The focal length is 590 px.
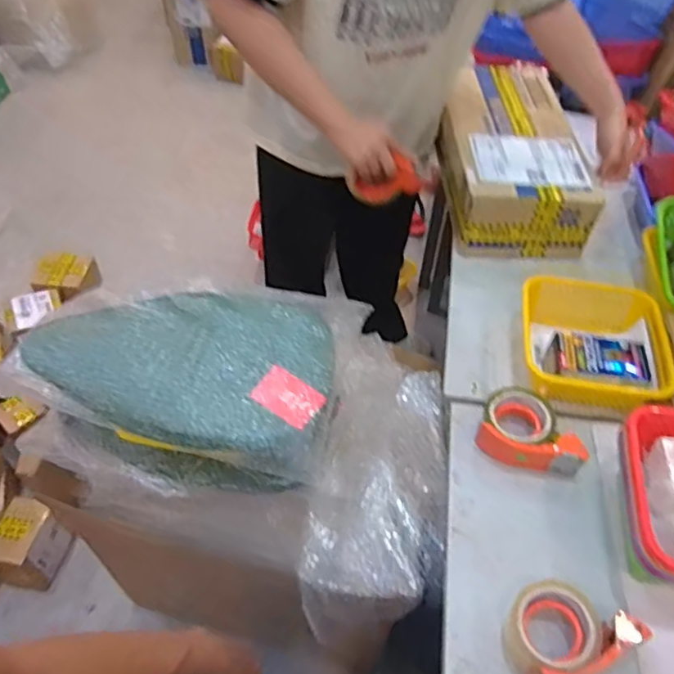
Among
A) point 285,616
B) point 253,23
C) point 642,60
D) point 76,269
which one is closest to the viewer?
point 253,23

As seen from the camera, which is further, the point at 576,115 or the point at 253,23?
the point at 576,115

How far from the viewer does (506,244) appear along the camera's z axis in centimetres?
109.0

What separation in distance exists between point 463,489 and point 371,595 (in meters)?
0.209

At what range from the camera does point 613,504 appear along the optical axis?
0.766 m

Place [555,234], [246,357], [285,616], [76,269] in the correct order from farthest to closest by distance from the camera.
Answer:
1. [76,269]
2. [285,616]
3. [555,234]
4. [246,357]

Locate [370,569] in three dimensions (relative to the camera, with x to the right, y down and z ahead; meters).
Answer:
(0.050, 0.342, 0.836)

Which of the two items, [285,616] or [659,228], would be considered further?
[285,616]

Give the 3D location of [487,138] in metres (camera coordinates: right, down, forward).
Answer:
(0.290, -0.374, 1.123)

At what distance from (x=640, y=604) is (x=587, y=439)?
0.790ft

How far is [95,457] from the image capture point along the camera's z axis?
0.949m

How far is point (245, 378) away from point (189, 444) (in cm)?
11.9

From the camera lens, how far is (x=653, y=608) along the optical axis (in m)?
0.674

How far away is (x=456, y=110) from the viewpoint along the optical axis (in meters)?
1.213

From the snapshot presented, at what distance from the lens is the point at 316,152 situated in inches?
48.41

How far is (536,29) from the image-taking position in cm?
113.2

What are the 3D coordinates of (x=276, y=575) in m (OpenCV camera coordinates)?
(-0.135, 0.539, 1.297)

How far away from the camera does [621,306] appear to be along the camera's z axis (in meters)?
1.000

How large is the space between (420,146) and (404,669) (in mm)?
1174

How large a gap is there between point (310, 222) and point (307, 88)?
501mm

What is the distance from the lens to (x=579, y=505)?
76.1 centimetres

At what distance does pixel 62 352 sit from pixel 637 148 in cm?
125.0
